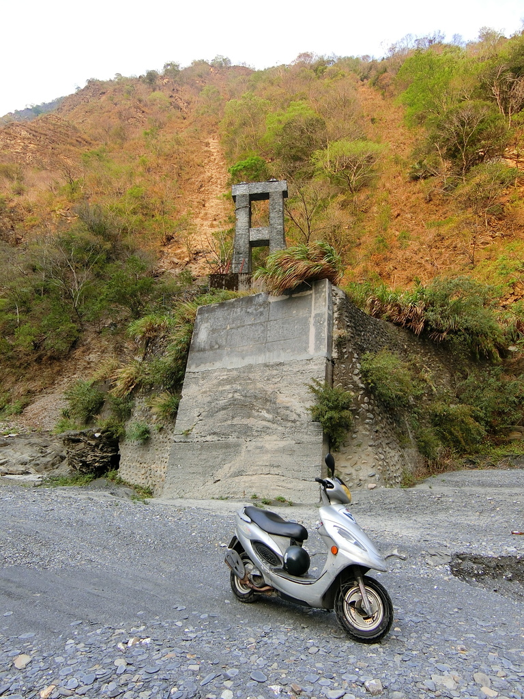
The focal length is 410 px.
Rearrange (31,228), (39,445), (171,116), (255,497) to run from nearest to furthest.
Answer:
1. (255,497)
2. (39,445)
3. (31,228)
4. (171,116)

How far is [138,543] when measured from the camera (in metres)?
4.76

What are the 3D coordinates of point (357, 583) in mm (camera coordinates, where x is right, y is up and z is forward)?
(610, -1503, 2619)

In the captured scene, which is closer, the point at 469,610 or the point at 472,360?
the point at 469,610

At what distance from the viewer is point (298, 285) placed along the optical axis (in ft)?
29.7

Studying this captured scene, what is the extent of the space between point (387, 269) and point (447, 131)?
718cm

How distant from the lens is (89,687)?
207 centimetres

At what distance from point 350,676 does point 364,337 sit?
289 inches

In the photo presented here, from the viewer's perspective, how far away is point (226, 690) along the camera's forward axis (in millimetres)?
2080

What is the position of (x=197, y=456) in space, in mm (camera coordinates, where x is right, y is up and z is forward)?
(-1423, -2357, 9016)

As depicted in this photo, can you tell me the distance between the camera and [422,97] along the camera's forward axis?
22.8m

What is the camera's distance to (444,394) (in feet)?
31.9

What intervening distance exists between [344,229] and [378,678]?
17.4 m

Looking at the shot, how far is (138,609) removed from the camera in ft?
9.94

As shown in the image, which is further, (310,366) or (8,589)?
(310,366)

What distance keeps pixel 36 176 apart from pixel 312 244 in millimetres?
28970

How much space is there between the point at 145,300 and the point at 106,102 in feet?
142

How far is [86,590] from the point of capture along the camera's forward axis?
336cm

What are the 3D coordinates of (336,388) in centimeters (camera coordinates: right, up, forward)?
(146, -76, 804)

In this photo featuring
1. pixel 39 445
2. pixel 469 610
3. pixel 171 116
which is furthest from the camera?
pixel 171 116

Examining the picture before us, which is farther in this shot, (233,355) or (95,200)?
(95,200)

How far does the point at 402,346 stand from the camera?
1007 centimetres

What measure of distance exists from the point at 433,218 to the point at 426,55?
677 inches
